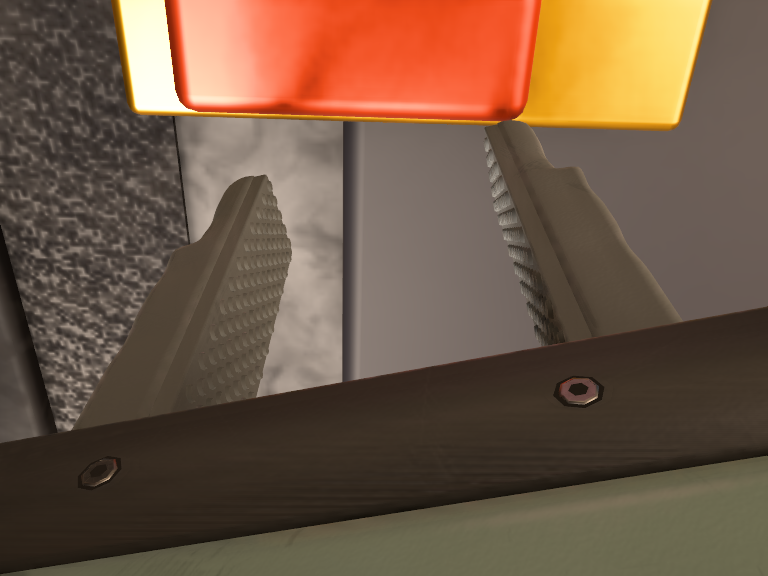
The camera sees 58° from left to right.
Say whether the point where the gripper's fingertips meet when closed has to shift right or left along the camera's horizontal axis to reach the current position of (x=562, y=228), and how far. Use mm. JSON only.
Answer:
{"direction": "right", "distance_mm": 30}

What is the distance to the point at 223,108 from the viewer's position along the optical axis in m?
0.176

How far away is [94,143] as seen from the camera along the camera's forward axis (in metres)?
0.357

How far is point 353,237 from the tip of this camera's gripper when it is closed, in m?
0.076

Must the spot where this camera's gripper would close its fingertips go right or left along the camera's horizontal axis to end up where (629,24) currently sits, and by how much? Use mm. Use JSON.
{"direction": "right", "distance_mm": 66}

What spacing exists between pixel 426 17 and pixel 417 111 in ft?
0.074

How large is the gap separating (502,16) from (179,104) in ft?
0.303

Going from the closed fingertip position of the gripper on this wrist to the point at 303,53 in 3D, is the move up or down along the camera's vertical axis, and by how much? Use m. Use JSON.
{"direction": "up", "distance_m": 0.031}

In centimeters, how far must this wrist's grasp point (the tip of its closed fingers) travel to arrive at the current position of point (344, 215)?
7.6

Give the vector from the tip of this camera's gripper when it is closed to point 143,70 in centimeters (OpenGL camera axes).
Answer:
(-6.6, 3.5, -0.8)

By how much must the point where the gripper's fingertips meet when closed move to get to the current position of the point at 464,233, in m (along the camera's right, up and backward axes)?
(0.030, -0.005, -0.073)

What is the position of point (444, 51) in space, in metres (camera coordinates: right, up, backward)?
(0.014, 0.057, -0.167)

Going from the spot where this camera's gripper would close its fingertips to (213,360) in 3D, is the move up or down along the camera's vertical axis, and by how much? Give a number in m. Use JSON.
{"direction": "down", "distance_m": 0.037}

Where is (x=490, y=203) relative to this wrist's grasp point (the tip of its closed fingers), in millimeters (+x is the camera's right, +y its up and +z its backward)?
(38, 5, -67)

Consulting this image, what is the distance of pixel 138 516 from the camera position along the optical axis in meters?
0.067

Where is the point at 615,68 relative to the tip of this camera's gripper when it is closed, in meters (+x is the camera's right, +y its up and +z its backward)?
(0.064, 0.035, -0.008)

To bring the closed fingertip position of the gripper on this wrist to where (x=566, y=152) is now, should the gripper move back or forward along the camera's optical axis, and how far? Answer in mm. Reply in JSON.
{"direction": "forward", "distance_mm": 57}

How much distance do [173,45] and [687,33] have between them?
0.134 metres

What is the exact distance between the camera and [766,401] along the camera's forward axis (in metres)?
0.062

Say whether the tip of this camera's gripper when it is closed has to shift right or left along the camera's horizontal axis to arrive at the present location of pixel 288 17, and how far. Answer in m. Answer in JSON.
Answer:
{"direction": "left", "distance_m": 0.022}
